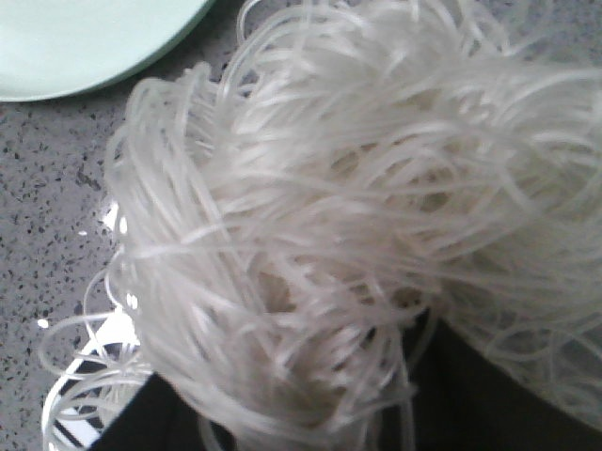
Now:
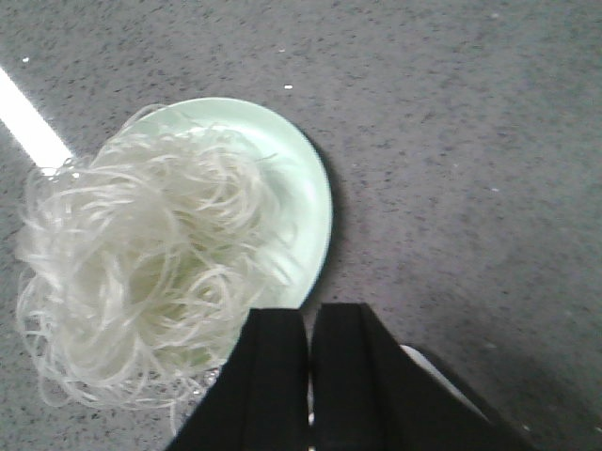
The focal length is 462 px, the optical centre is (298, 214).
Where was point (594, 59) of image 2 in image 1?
out of view
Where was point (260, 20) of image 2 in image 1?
out of view
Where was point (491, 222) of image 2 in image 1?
out of view
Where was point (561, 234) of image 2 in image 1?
out of view
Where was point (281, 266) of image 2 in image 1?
out of view
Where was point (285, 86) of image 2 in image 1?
out of view
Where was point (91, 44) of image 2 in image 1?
out of view
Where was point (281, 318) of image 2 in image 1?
on the gripper
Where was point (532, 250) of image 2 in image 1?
out of view
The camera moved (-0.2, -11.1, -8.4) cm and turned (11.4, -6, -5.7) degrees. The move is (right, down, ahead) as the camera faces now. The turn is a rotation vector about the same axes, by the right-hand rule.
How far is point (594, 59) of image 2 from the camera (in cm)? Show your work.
Match in image 1: out of view, so can't triangulate
Depth by eye ≈ 31.1 cm
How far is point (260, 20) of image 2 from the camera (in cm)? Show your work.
Match in image 1: out of view, so can't triangulate
Depth by eye ≈ 36.8 cm
